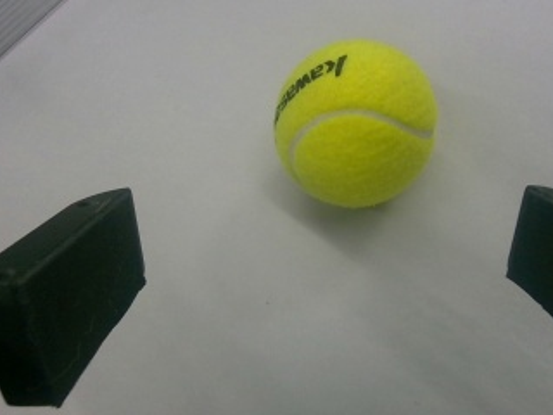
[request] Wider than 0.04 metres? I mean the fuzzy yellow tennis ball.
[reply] Yes
